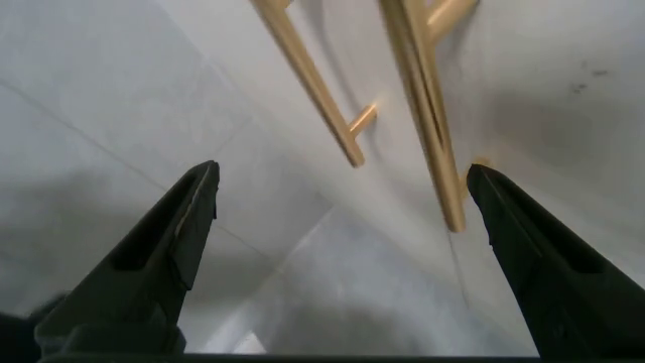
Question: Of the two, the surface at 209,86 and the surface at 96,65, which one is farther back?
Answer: Between the surface at 209,86 and the surface at 96,65, the object deeper in the scene is the surface at 209,86.

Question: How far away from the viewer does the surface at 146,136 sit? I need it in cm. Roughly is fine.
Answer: The surface at 146,136 appears at a camera distance of 52 cm.

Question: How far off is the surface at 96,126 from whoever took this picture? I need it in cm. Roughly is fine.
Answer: The distance from the camera to the surface at 96,126 comes out to 47 cm.

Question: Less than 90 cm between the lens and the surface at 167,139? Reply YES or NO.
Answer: YES

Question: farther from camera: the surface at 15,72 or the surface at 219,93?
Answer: As for the surface at 15,72 and the surface at 219,93, the farther away is the surface at 219,93.

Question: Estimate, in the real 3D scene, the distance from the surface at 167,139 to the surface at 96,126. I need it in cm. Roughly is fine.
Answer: Measured point to point, the surface at 167,139 and the surface at 96,126 are 10 cm apart.

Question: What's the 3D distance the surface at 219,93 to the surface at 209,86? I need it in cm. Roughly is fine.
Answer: The segment joining the surface at 219,93 and the surface at 209,86 has a length of 2 cm.

